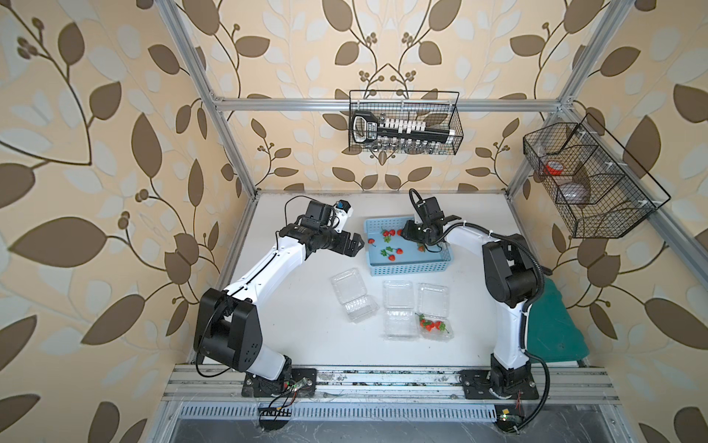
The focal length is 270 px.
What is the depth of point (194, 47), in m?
0.827
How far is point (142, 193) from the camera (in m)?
0.675
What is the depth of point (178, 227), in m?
0.804
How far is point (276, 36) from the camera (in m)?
0.804
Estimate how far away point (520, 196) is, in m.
1.220
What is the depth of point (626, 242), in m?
0.724
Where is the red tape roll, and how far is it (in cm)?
(552, 168), 82.8 cm
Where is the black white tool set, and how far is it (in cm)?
(381, 134), 87.4 cm
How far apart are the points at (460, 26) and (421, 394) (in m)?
1.041
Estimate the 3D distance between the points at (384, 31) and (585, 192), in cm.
76.8
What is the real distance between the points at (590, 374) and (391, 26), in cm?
115.4
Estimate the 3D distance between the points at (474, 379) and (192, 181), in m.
1.025
